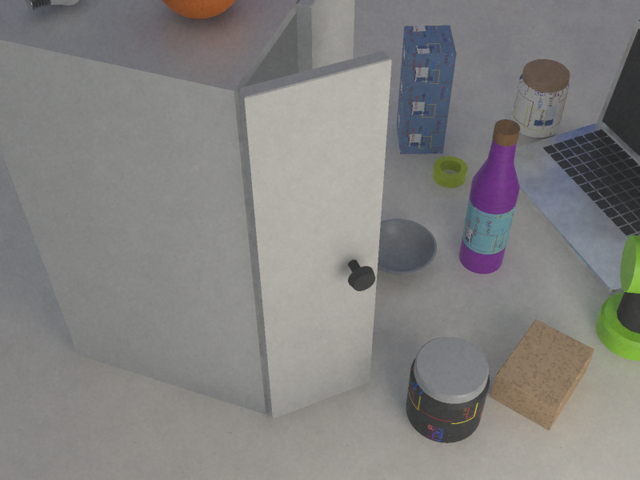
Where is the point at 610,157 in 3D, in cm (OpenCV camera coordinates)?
(44.6, -12.7, 127.2)

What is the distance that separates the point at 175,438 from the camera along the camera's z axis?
959mm

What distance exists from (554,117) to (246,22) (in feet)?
2.383

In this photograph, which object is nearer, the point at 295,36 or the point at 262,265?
the point at 262,265

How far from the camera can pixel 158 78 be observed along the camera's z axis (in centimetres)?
65.6

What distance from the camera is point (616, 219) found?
1.180m

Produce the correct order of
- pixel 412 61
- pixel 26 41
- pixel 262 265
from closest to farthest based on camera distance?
1. pixel 26 41
2. pixel 262 265
3. pixel 412 61

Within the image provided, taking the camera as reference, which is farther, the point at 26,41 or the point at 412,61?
the point at 412,61

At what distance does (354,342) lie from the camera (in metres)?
0.932

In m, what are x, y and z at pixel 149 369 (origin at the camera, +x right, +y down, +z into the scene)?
(-0.207, 0.156, 1.001)

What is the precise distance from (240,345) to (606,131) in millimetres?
744

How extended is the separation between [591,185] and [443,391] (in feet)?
1.645

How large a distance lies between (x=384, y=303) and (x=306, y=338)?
0.230m

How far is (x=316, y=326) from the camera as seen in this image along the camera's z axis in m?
0.878

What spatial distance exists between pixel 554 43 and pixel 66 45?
1.059 m

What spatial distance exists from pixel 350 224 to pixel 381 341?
1.002 ft

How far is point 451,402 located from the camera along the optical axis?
2.922ft

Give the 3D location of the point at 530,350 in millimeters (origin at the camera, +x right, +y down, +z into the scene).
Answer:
(251, 131, 985)

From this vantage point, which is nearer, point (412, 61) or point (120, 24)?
point (120, 24)

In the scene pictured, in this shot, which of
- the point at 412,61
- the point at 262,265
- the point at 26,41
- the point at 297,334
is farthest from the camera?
the point at 412,61

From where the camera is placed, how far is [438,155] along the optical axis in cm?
129.6

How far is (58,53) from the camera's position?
0.675 m

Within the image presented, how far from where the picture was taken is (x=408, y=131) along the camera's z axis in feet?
4.150
